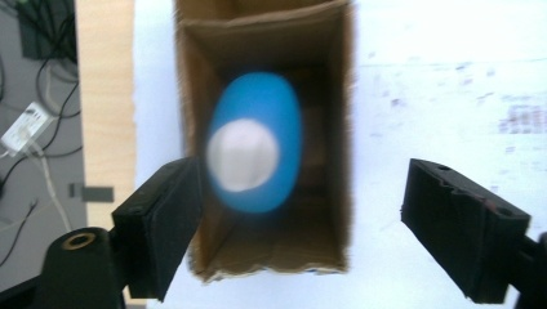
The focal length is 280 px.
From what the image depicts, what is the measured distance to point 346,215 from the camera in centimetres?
16.2

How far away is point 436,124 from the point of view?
1.003ft

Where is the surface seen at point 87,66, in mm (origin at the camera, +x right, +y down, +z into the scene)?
(-241, -115, 358)

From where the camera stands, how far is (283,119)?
14.7 cm

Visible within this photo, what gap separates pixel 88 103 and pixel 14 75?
1.083 m

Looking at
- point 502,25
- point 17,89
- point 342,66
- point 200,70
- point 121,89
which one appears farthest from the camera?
point 17,89

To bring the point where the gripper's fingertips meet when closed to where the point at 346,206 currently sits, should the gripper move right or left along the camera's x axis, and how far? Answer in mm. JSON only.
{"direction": "right", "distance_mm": 32}

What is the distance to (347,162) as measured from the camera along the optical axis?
156 millimetres

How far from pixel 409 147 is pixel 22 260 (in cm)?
151.5

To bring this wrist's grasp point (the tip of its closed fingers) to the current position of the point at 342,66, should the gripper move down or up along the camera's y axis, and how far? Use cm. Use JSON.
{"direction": "up", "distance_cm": 5.9}

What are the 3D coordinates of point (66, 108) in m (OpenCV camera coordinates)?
(-0.804, -0.179, 1.077)

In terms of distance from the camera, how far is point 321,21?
16.6 cm

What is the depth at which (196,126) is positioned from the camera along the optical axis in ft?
0.568

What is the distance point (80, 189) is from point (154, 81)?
0.631 ft

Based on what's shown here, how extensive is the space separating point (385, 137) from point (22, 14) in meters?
1.379

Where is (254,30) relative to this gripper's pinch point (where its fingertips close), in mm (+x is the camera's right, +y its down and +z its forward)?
(-21, -82, 53)

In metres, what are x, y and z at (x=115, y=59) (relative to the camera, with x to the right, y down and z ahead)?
(-0.201, -0.121, 0.352)

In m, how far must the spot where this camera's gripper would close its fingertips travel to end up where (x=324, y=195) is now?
0.212

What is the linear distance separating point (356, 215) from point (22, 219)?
1394 millimetres

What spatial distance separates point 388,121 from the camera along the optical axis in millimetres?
310

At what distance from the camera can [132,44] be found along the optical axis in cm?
34.7

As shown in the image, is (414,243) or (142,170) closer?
(414,243)

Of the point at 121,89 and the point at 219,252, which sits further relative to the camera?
the point at 121,89

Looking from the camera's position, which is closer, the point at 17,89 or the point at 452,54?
the point at 452,54

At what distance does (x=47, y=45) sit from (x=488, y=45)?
1338 mm

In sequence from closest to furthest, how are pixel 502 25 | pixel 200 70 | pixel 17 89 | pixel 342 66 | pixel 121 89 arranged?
pixel 342 66
pixel 200 70
pixel 502 25
pixel 121 89
pixel 17 89

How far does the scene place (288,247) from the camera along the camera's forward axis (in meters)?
0.195
